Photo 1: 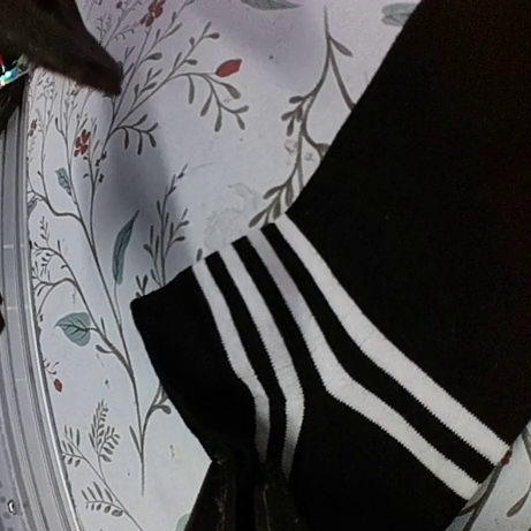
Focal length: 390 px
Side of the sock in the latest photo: right.
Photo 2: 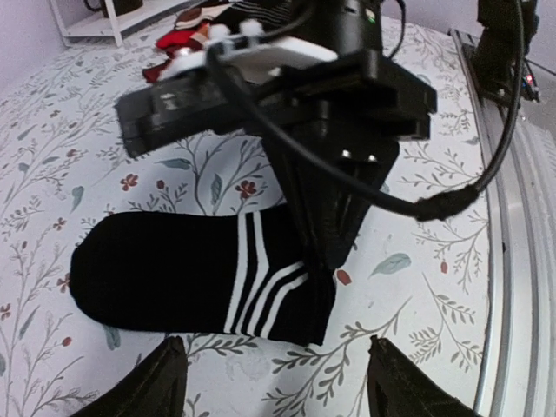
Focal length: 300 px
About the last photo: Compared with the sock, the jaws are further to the right in the image.
